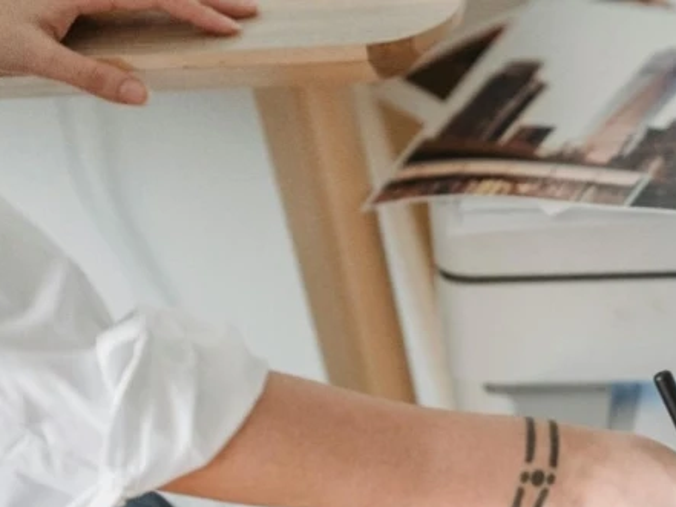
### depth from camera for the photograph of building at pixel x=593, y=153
124.2 cm.

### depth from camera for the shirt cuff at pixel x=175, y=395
101.2 cm.

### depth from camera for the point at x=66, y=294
104.1 cm.

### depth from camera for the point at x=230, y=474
103.5 cm.

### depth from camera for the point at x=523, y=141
126.1 cm.

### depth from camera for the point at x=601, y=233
122.9 cm.

